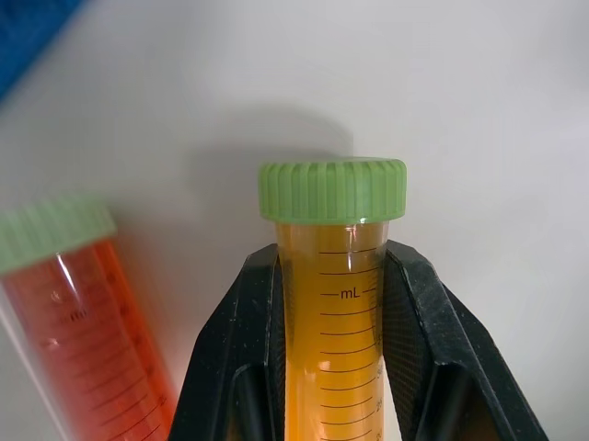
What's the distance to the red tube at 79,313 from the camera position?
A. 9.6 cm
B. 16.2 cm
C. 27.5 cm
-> A. 9.6 cm
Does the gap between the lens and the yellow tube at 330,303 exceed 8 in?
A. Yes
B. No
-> B. No
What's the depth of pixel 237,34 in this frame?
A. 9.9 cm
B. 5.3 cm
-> A. 9.9 cm
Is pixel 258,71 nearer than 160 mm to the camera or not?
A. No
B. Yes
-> B. Yes
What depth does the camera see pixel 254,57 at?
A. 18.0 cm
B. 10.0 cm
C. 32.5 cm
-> B. 10.0 cm
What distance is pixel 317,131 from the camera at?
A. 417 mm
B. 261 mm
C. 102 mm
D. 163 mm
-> C. 102 mm
